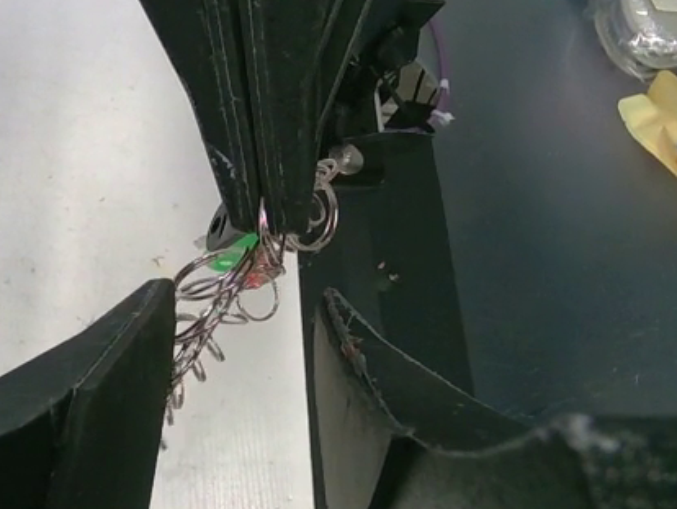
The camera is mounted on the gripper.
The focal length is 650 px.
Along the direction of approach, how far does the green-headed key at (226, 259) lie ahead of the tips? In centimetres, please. approx. 1.8cm
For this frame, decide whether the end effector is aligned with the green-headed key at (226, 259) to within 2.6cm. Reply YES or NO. YES
